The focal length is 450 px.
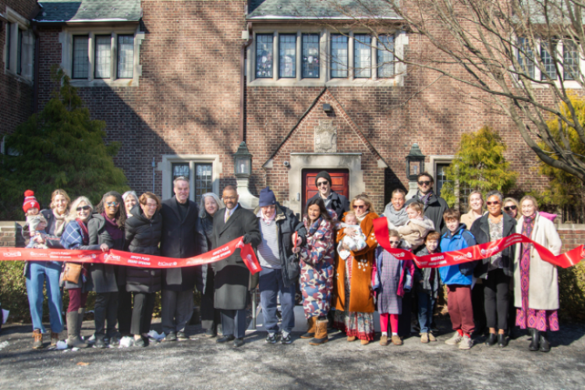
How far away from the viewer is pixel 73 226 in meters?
5.12

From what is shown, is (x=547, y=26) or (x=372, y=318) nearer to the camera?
(x=372, y=318)

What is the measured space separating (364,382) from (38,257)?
12.5 feet

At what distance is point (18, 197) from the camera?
10477 mm

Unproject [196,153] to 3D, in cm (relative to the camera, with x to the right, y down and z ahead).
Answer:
(-287, -124, 1338)

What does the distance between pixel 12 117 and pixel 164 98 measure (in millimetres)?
4167

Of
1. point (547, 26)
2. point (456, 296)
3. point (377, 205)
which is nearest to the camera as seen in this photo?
point (456, 296)

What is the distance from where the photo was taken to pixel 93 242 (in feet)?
16.8

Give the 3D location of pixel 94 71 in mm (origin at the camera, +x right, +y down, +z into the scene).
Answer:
(-5946, -3718, 13516)

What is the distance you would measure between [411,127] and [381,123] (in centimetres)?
88

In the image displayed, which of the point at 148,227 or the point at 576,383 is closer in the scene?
the point at 576,383

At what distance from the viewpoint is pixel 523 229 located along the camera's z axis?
527 cm

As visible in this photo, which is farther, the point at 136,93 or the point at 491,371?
the point at 136,93

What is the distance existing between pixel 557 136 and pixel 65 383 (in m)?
11.8

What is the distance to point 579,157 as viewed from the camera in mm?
11125

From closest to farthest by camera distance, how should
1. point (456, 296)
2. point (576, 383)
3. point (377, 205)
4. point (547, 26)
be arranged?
point (576, 383), point (456, 296), point (547, 26), point (377, 205)

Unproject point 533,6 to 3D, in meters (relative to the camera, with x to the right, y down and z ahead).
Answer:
(4.87, -3.81, 9.10)

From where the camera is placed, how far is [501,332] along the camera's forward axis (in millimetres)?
5137

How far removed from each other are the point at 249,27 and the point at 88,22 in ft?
15.4

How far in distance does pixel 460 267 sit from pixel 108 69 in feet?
39.8

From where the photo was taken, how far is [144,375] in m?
4.19

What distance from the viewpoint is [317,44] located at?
13.3 meters

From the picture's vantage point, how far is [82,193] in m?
11.0
